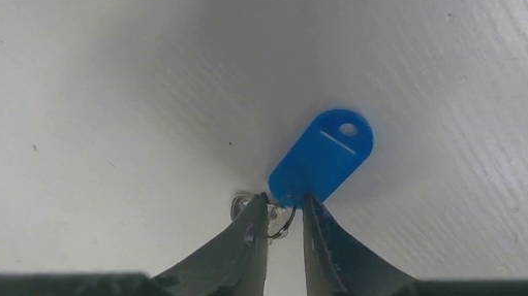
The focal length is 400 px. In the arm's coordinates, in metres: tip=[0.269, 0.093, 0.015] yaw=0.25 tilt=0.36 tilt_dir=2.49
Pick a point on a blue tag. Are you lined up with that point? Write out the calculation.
Blue tag: pixel (336, 141)
Going straight down, the gripper lands at: (286, 197)
Error right in the image ≈ 0.017 m
Error up in the image ≈ 0.028 m
Image right, in the arm's axes = (cos(yaw), sin(yaw)) = (cos(0.25), sin(0.25)) = (0.969, 0.247)
Image up, in the arm's axes = (-sin(yaw), cos(yaw)) = (-0.247, 0.969)
Move = error right * image right + error up * image up = 0.017 * (0.969, 0.247) + 0.028 * (-0.247, 0.969) = (0.010, 0.031) m
New position = tip + move = (0.269, 0.093) + (0.010, 0.031) = (0.279, 0.124) m
Distance to move = sqrt(0.010^2 + 0.031^2) = 0.033 m
Lined up (within 0.02 m)? 0.033 >= 0.02, so no
